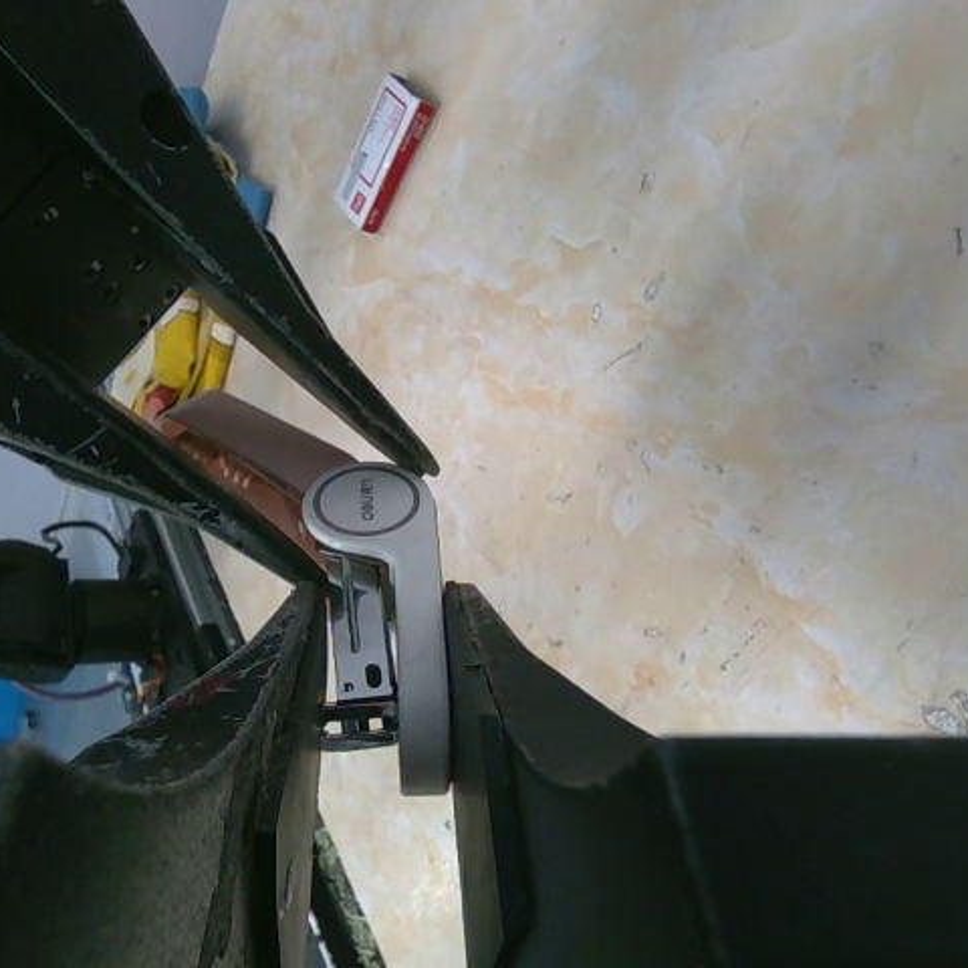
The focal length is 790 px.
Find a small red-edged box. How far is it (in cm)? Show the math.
Location: (398, 122)
Endpoints: (352, 221), (412, 91)
Size in the image = sqrt((412 - 352)^2 + (221 - 91)^2) = 143 px
True size: about 6.8 cm
Depth = focal length * true size / size in the image = 790 * 6.8 / 143 = 37.6 cm
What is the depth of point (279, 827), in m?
0.077
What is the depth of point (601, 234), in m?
0.288
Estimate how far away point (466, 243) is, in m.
0.349
